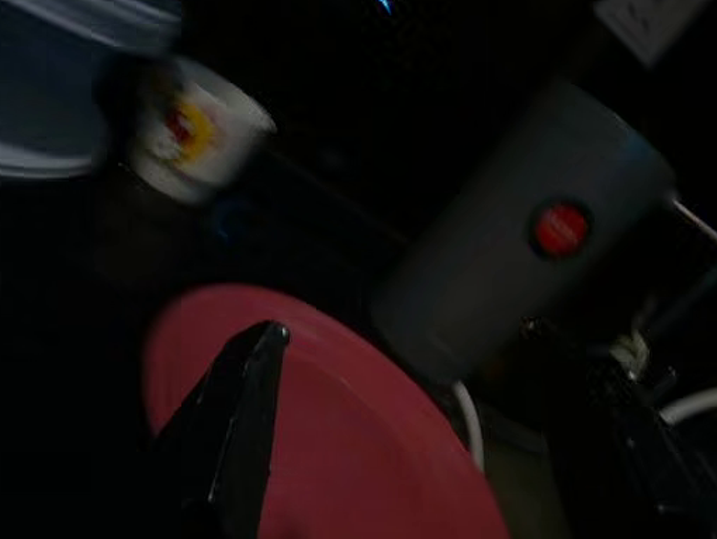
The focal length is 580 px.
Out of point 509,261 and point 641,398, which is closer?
point 641,398

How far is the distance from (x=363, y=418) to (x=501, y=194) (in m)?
0.20

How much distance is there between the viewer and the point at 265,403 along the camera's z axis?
9.2cm

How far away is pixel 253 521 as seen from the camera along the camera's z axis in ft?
0.27

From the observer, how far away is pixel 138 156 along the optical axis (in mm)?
415

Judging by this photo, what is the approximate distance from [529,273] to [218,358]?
1.208ft

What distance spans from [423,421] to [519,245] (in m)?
0.15

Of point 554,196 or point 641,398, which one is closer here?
point 641,398

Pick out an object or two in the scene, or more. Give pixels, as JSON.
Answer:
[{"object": "pink plate", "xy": [347, 462]}]

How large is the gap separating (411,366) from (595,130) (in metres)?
0.23

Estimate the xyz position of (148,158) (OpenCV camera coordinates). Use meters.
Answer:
(-0.152, -0.080, 0.412)

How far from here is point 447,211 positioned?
0.46 metres

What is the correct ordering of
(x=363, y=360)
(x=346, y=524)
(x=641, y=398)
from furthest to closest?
(x=363, y=360), (x=346, y=524), (x=641, y=398)

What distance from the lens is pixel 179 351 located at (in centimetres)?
25.9

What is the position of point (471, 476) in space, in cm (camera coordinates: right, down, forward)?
(6.4, 11.6, 32.5)

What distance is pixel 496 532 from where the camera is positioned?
11.78 inches

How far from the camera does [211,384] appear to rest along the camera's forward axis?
8.3cm

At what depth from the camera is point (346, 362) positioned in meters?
0.36
